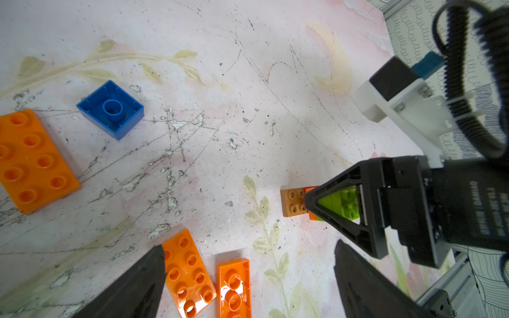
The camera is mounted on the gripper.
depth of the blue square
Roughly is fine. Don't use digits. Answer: Six inches.
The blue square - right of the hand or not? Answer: No.
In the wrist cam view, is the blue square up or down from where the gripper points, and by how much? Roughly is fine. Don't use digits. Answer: Two inches up.
